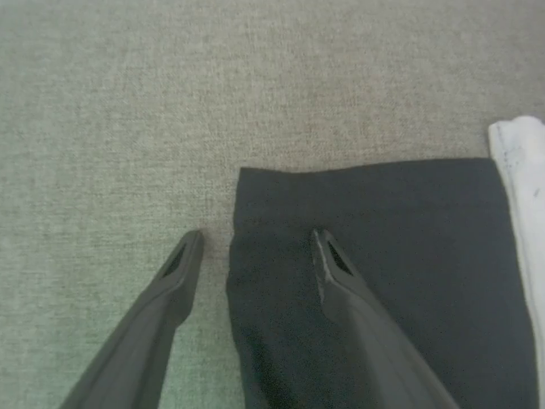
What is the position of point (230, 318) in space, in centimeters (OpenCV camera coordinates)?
(-1.6, 4.4, 10.9)

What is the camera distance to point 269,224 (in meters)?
0.114

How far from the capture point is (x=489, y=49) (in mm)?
149

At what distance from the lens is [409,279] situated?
11.4cm

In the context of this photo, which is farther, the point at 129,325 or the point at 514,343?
the point at 514,343

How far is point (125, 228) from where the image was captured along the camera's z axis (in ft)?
0.384

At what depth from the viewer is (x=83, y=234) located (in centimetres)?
11.7

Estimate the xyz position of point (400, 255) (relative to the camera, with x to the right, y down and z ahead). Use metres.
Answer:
(0.052, 0.021, 0.116)

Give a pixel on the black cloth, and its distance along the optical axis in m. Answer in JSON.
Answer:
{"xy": [372, 238], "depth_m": 0.117}

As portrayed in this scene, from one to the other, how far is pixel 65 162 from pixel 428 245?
0.532 feet

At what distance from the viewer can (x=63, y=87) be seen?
0.133m

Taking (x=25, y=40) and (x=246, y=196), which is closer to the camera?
(x=246, y=196)

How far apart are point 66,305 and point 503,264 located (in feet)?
0.594

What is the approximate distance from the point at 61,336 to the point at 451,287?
15.8 cm

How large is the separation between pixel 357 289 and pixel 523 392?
0.094 m

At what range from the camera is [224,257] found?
4.57 inches

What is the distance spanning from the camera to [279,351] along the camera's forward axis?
4.15 inches

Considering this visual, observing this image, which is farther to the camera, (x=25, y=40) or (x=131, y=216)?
(x=25, y=40)
